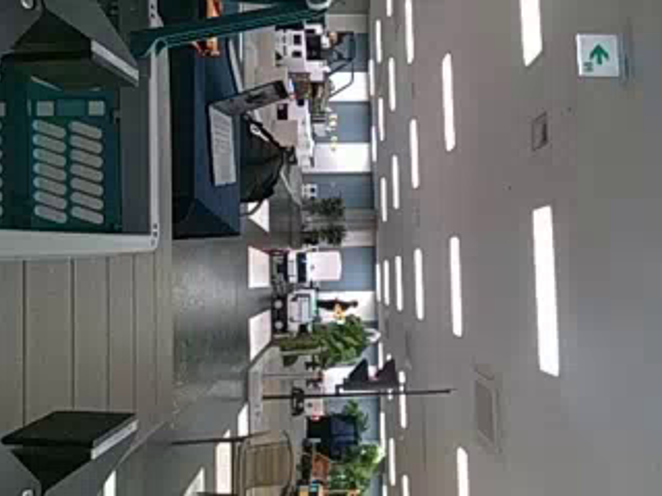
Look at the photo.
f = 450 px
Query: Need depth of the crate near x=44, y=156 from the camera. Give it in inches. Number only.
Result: 14.3
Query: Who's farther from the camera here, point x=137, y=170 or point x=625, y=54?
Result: point x=625, y=54
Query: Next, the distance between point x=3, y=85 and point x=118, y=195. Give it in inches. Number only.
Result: 4.4
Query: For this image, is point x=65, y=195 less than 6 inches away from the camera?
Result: Nope.
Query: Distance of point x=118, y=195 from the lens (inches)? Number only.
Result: 14.7
